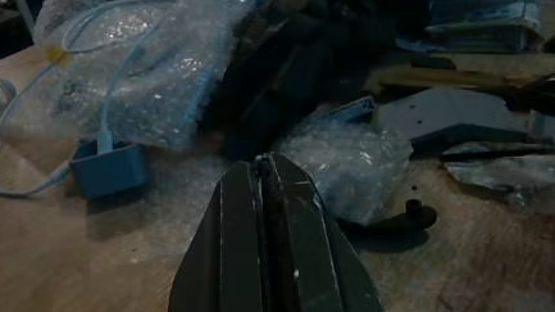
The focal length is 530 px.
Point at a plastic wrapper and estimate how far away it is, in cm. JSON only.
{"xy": [354, 162], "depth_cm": 25.0}
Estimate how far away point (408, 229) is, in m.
0.245
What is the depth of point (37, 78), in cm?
42.7
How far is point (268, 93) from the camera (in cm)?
29.8
